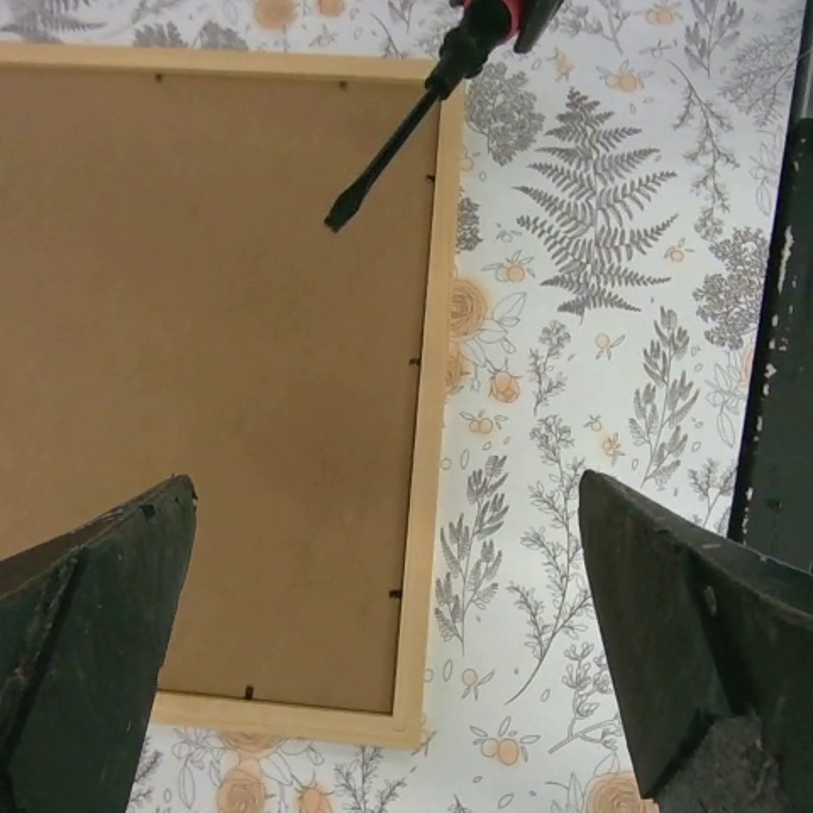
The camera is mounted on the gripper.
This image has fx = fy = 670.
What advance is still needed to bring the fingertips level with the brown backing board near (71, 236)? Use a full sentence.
Moving straight along its axis, the tool tip reaches the level of the brown backing board near (71, 236) after 273 mm.

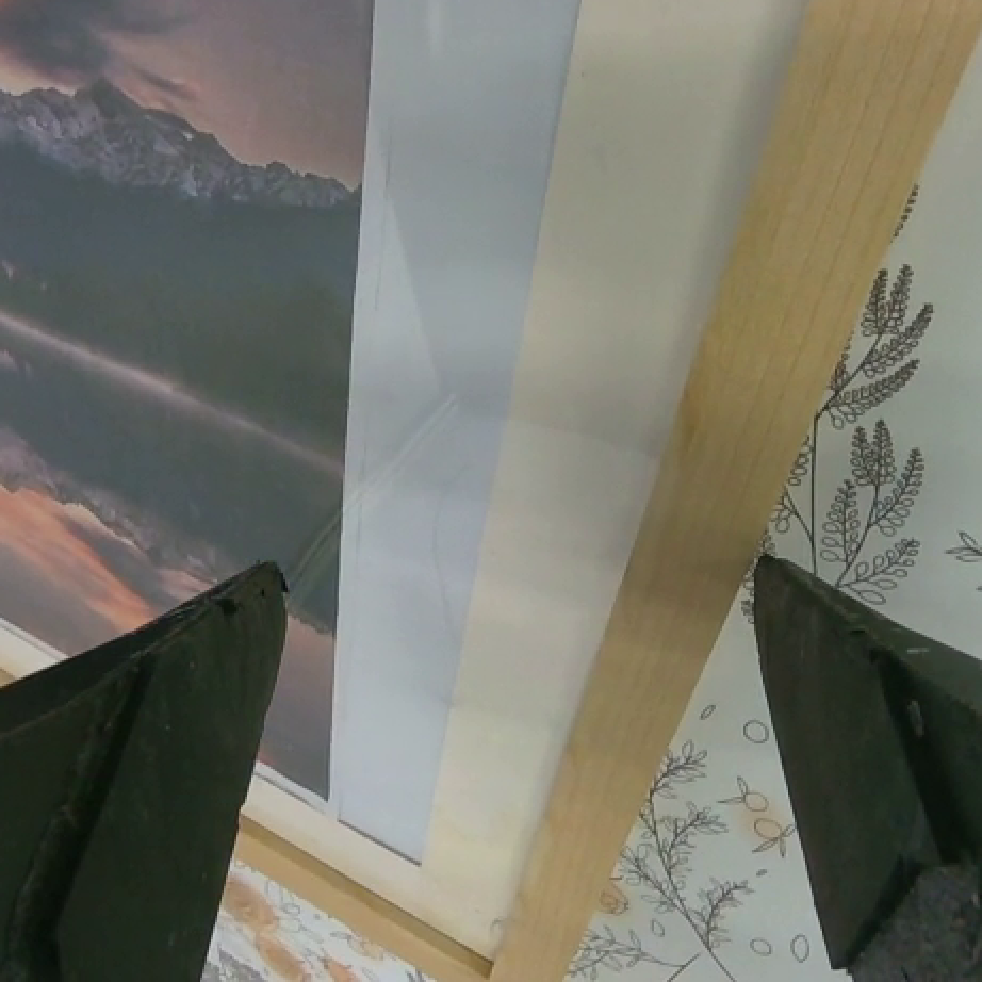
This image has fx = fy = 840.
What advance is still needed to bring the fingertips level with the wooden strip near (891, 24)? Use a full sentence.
Moving straight along its axis, the tool tip reaches the level of the wooden strip near (891, 24) after 36 mm.

